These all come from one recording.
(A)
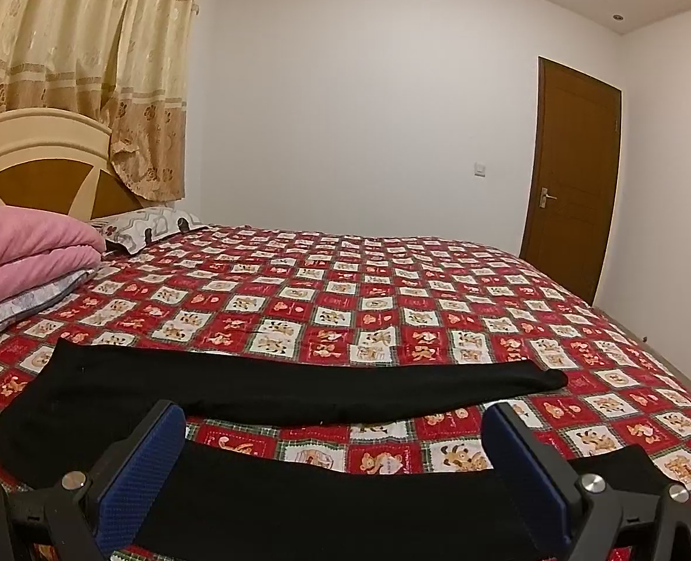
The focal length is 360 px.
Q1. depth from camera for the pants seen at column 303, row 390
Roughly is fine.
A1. 0.5 meters.

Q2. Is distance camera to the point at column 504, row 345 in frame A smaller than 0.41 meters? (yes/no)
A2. No.

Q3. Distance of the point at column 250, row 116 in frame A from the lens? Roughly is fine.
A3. 2.3 meters.

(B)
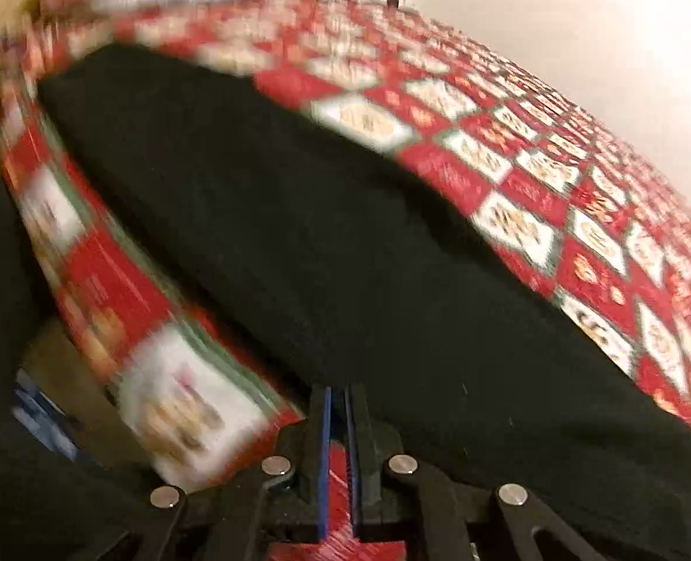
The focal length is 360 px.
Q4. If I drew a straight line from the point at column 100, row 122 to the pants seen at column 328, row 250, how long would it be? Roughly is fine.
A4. 0.2 meters.

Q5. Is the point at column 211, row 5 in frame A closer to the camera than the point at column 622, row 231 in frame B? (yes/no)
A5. No.

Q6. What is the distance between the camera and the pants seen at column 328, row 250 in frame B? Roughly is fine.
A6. 0.2 meters.

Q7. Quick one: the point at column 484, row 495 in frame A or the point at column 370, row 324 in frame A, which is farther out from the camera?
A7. The point at column 370, row 324 in frame A.

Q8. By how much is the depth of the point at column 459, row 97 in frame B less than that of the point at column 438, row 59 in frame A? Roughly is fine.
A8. 1.7 meters.

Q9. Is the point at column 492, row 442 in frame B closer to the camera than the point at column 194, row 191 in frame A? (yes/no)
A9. Yes.

